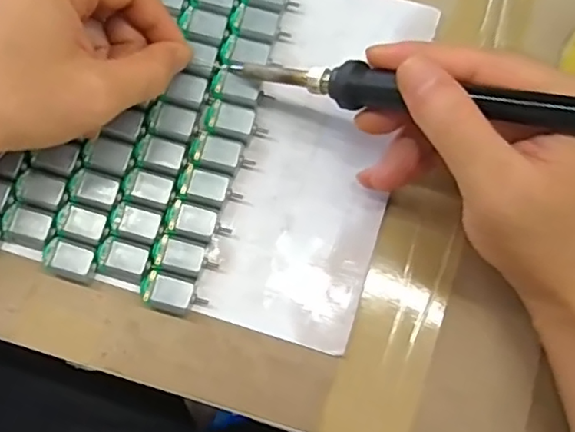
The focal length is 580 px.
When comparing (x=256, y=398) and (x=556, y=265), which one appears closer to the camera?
(x=556, y=265)

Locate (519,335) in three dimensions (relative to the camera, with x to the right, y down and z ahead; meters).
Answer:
(0.118, 0.062, 0.300)

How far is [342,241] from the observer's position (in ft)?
1.023

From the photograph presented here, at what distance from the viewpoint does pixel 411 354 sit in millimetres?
301

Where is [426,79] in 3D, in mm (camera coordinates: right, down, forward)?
(56, -55, 241)

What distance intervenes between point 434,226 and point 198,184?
129mm

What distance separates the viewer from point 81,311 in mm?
300

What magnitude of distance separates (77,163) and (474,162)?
0.653ft

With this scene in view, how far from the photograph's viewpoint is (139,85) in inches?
10.44

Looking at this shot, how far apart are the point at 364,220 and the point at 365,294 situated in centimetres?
4.0

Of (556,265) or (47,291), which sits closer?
(556,265)

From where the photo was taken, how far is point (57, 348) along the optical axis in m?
0.295

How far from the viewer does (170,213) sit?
0.981 ft

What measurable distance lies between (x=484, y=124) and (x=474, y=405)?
0.486 ft

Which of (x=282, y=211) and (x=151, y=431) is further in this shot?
(x=151, y=431)

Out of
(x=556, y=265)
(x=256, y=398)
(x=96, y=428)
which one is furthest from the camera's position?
(x=96, y=428)

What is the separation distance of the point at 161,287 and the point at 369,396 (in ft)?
0.394

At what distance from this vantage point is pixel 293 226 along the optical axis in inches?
12.32

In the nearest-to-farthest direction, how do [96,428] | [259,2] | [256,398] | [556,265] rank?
1. [556,265]
2. [256,398]
3. [259,2]
4. [96,428]

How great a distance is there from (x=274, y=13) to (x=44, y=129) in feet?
0.482

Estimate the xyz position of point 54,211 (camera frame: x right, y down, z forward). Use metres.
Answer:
(-0.123, -0.002, 0.299)

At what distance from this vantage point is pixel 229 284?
304mm

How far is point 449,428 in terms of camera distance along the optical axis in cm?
29.3
